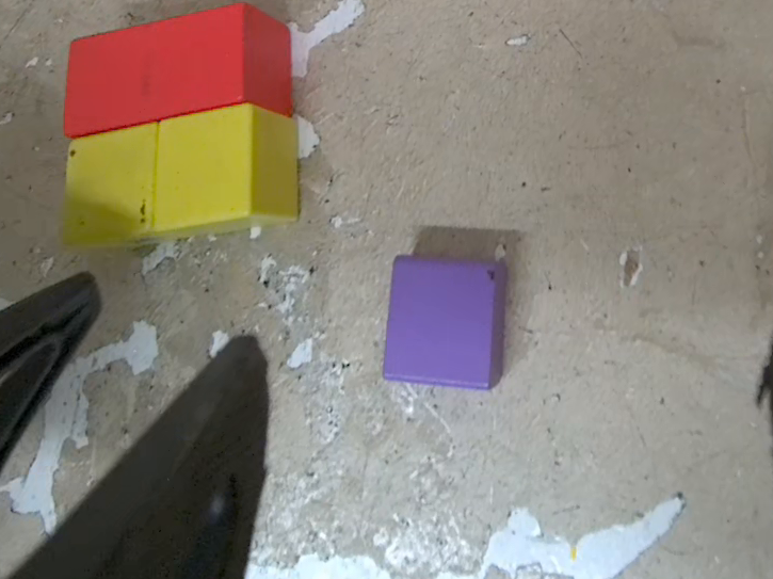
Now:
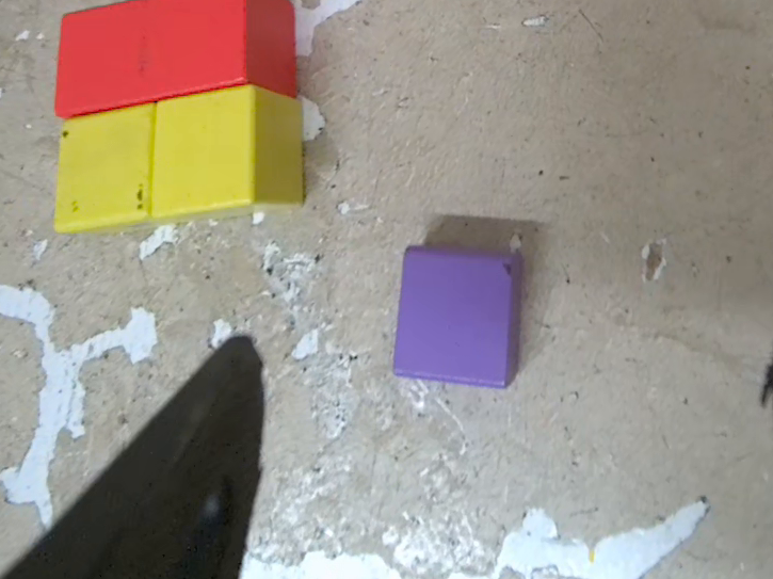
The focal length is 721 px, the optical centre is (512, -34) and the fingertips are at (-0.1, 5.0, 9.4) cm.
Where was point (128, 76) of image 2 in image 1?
[132, 97]
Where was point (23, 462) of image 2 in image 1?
[29, 472]
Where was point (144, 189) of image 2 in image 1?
[147, 204]
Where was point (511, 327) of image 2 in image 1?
[495, 333]
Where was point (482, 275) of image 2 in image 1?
[468, 282]
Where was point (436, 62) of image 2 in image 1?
[425, 81]
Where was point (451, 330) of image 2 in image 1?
[439, 336]
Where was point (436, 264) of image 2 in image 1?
[425, 273]
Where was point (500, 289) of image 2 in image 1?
[485, 296]
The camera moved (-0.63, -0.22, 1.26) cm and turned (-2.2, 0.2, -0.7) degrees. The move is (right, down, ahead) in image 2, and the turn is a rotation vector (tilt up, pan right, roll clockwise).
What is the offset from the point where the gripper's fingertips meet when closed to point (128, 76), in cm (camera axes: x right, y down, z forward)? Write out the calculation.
In image 1: (132, 97)
Lens distortion: small, but non-square pixels can throw off triangulation
Depth by eye ≈ 20.6 cm
Right of the camera ≈ -11.0 cm
Down from the camera ≈ 2.9 cm
Offset = (right, down, depth) − fingertips = (-11.0, 2.9, 20.6) − (-0.1, 5.0, 9.4) = (-10.9, -2.1, 11.2) cm
If I closed now, would that point be between the fingertips? no
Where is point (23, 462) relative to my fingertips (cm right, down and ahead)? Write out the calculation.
In image 1: (29, 472)
Lens distortion: small
With the camera's turn undone = (29, 472) rotated by (2.2, -0.2, 0.7) degrees = (32, 427)
Shift in y = 427 − 462 = -35 px
Pixels from centre = 427 − (-34) = 461 px
Depth = (focal length × move down − pixels from centre × move ahead) / shift = (721 × (-0.22) − 461 × 1.26) / (-35) = (-158.62 − 580.86) / (-35) = -739.48 / (-35) = 21.1 cm
Right of the camera ≈ -14.4 cm
Down from the camera ≈ 13.6 cm
Offset = (right, down, depth) − fingertips = (-14.4, 13.6, 21.1) − (-0.1, 5.0, 9.4) = (-14.3, 8.6, 11.7) cm
If I closed now, would that point be between the fingertips? no
